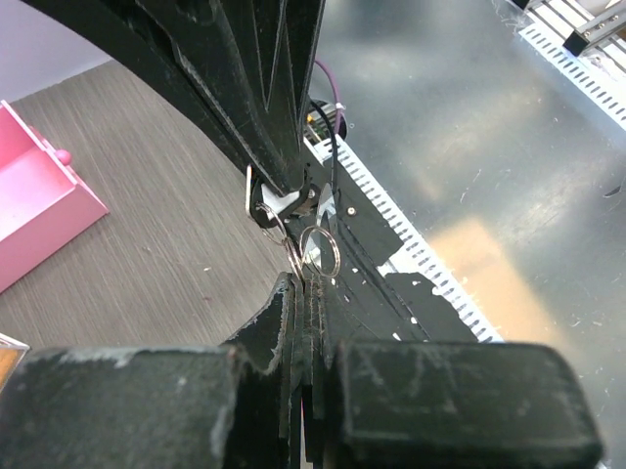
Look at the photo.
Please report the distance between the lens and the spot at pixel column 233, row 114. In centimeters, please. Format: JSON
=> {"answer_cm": 11.9}
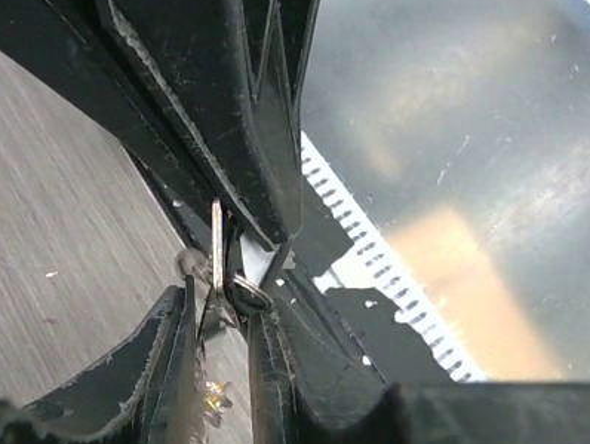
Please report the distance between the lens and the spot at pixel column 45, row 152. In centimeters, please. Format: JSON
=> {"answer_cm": 44.5}
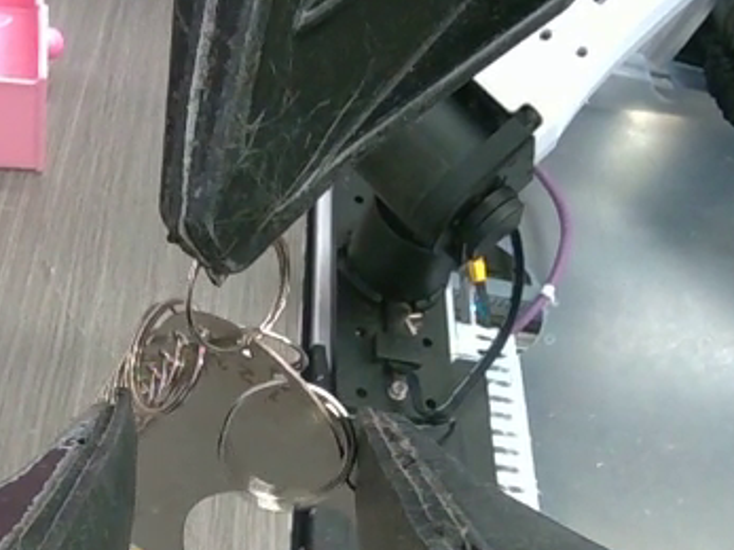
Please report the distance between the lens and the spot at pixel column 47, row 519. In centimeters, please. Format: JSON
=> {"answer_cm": 8.6}
